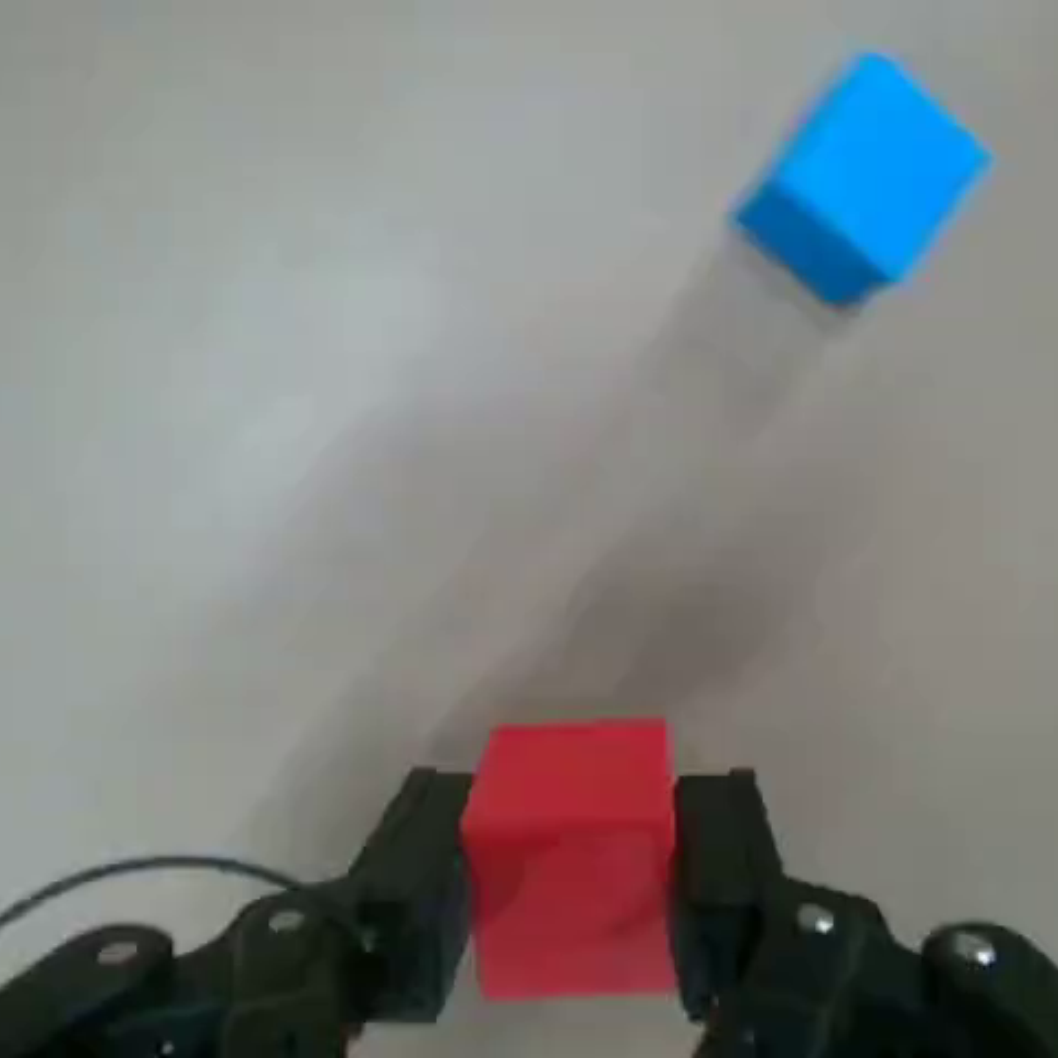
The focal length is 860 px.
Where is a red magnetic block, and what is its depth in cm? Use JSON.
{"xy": [569, 858], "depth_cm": 12.3}
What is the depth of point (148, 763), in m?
0.20
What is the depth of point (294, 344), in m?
0.19
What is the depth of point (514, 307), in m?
0.20
